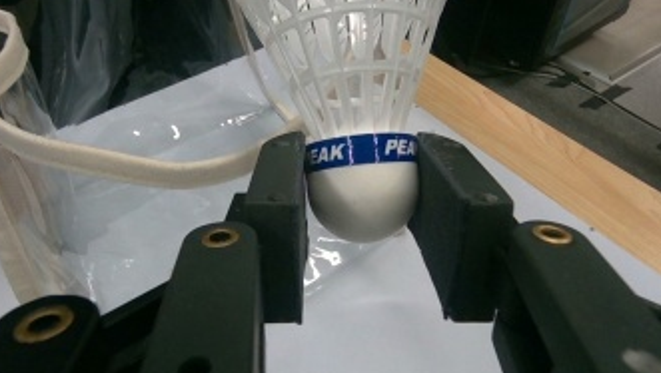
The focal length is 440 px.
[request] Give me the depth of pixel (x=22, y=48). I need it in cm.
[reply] ~18.9 cm
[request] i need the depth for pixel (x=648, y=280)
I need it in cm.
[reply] ~31.7 cm
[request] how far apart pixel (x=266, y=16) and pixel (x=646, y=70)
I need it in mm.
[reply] ~2026 mm
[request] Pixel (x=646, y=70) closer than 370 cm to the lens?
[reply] Yep
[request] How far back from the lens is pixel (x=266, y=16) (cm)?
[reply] ~9.6 cm
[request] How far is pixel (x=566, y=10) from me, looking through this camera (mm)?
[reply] ~1459 mm
